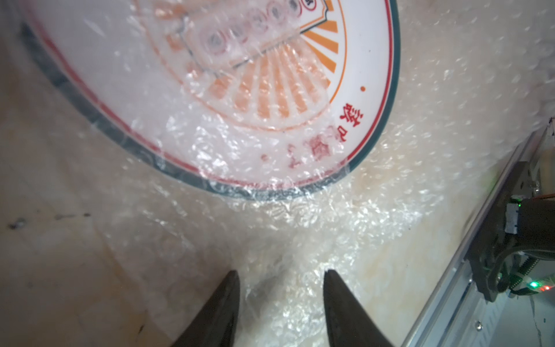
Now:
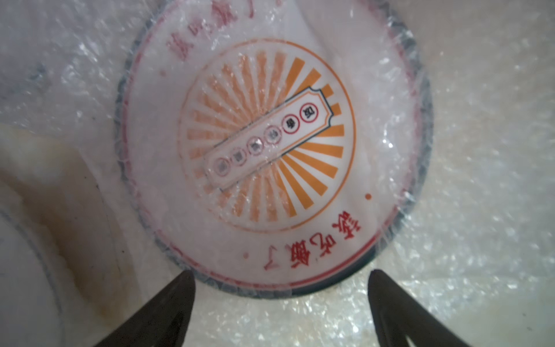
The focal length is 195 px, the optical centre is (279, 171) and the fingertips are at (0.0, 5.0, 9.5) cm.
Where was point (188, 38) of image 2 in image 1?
out of view
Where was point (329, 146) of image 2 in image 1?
[328, 40]
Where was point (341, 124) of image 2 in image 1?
[334, 21]
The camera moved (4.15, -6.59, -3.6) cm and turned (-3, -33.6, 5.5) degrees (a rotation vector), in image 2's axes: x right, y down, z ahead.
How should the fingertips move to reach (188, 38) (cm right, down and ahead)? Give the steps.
Same point in image 1: out of view, so can't triangulate
Estimated depth ≈ 12.3 cm
Right of the camera ≈ -5.8 cm
Down from the camera ≈ -7.9 cm
From the fingertips = (right, down, depth) − fingertips = (-5.8, -7.9, 12.3) − (0.0, 5.0, 9.5) = (-5.8, -12.9, 2.8) cm
Would closing now pinch that exact spot? no
